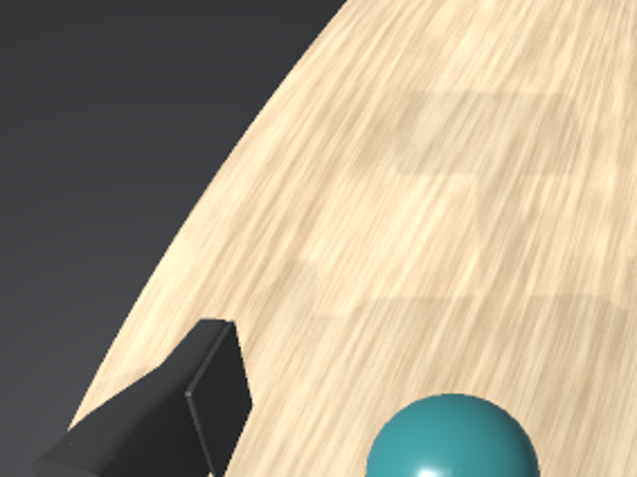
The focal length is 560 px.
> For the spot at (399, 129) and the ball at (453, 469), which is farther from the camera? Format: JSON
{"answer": "spot at (399, 129)"}
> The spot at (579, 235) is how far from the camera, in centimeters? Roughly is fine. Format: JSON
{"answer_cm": 17}
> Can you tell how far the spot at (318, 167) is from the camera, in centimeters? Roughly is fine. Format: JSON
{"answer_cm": 20}
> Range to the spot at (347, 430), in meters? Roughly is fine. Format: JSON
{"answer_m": 0.16}
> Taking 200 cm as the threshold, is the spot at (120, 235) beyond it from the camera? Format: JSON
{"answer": false}
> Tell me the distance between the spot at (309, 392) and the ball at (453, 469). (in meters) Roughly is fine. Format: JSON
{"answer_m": 0.06}
